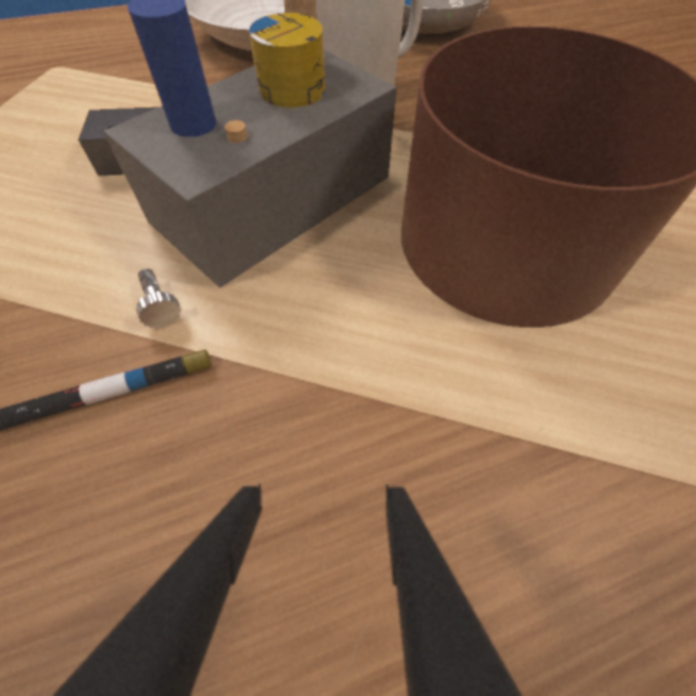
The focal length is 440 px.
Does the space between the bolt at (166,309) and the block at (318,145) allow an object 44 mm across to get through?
no
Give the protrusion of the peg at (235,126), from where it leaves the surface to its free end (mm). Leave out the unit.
7
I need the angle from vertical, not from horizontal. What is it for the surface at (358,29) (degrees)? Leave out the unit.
1
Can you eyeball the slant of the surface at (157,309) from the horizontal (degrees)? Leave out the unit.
89
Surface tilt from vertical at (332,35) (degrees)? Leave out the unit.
1
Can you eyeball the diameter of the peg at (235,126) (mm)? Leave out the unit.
12
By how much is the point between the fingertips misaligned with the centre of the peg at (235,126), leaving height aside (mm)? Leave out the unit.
219
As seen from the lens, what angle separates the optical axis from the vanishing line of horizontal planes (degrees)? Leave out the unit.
58
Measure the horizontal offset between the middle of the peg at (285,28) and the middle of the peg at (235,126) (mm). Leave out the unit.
60
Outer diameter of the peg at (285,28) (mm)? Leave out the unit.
43
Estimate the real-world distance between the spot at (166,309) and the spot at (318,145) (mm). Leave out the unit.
136
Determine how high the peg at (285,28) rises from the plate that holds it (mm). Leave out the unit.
35
